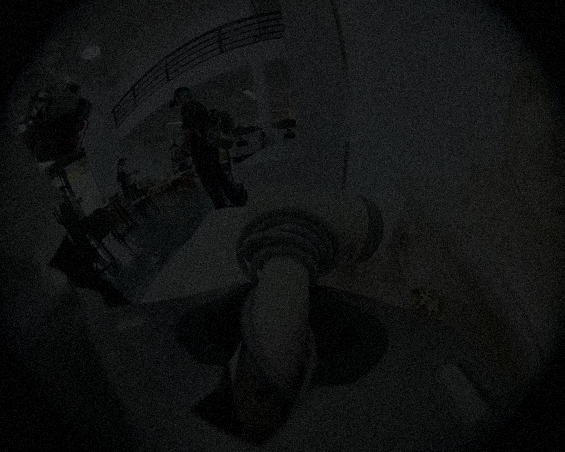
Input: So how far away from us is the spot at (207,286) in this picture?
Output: 0.138m
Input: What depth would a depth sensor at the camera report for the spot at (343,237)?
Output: 0.106m
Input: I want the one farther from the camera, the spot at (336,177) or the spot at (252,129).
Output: The spot at (252,129)
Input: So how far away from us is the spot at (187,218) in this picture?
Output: 1.888m
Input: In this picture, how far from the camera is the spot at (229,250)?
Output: 0.183m
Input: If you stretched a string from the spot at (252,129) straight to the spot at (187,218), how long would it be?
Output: 1.739m
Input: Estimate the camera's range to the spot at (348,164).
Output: 0.678m
